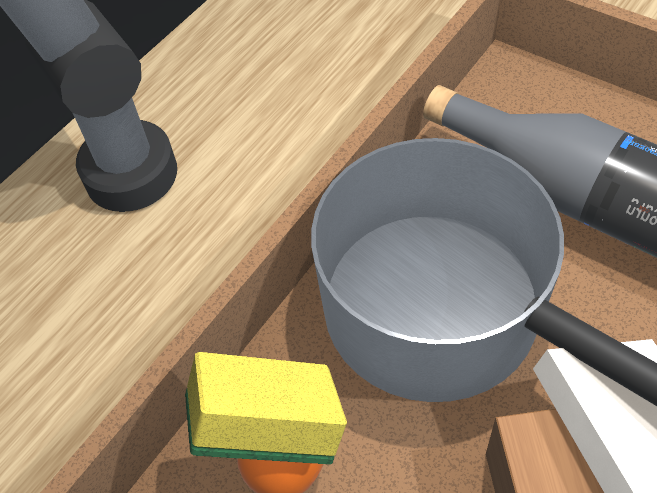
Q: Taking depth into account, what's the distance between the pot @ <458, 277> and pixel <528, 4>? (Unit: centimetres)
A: 27.5
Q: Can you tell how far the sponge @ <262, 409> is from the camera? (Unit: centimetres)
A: 47.5
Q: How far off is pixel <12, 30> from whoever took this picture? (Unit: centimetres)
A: 209.0
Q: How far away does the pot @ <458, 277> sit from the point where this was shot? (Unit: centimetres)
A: 64.1
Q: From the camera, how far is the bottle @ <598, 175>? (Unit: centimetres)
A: 59.6
